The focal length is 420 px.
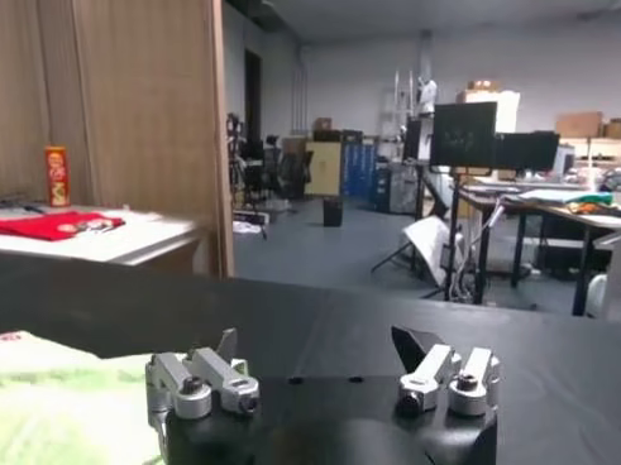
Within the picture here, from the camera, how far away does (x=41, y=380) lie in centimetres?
33.2

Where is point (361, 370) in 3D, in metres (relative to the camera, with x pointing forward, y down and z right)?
(0.429, 0.143, 0.052)

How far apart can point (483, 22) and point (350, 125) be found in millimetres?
2760

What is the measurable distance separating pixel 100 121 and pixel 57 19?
55.2cm

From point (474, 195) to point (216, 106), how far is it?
5.605 ft

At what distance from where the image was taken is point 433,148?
2.244m

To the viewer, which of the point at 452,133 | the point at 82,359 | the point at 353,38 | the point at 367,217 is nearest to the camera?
the point at 82,359

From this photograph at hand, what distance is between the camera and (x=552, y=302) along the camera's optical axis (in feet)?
9.426

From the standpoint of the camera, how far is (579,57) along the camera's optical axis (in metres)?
6.894

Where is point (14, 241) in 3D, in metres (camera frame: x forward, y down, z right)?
(0.907, 0.021, -0.666)

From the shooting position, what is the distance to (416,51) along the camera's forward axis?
758.4 cm

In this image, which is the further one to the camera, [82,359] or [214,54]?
[214,54]

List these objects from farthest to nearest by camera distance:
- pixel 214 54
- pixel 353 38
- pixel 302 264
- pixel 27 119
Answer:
pixel 353 38
pixel 302 264
pixel 27 119
pixel 214 54

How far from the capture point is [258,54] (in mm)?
8276

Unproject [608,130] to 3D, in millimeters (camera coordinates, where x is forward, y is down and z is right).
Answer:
(5887, -1408, 4131)

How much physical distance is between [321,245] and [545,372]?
12.918 feet

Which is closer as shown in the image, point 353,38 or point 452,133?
point 452,133

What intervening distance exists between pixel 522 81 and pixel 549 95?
486 millimetres

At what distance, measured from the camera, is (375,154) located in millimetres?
7771

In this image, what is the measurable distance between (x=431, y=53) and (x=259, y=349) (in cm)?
815.7

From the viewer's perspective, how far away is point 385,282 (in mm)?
3240

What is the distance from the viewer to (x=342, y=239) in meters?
4.660
